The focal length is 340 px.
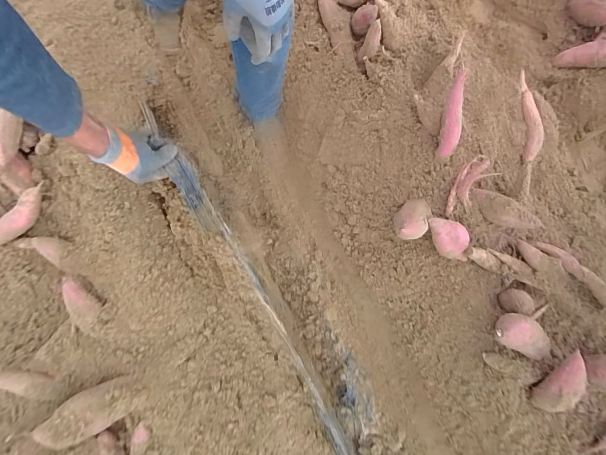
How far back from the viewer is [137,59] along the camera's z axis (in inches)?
41.68

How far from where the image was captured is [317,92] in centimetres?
99.0

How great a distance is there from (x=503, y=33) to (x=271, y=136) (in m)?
0.903

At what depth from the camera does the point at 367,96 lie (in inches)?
36.25

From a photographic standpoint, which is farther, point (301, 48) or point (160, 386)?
point (301, 48)

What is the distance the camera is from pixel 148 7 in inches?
43.11

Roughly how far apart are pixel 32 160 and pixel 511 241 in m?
1.267

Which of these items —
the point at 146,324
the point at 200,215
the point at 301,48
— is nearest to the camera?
the point at 200,215

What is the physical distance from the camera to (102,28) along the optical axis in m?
1.064

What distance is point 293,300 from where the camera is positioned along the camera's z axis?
949mm

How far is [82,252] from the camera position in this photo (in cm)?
85.9

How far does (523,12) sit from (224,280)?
136.4cm

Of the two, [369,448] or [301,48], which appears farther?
[301,48]

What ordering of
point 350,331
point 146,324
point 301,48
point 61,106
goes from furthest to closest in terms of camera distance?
1. point 301,48
2. point 350,331
3. point 146,324
4. point 61,106

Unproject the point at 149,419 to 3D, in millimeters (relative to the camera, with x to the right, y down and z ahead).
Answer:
(-310, 388, 750)

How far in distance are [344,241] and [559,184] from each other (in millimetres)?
632

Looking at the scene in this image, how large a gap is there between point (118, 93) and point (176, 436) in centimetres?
88.8

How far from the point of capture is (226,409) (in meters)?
0.805

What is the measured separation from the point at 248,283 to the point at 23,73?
50.9cm

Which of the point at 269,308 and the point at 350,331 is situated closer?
the point at 269,308

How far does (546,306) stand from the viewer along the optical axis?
836mm

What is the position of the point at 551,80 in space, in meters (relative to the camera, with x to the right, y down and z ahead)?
(0.866, -0.512, 1.106)

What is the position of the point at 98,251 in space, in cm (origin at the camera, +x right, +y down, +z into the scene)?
(-47.9, 5.2, 84.7)
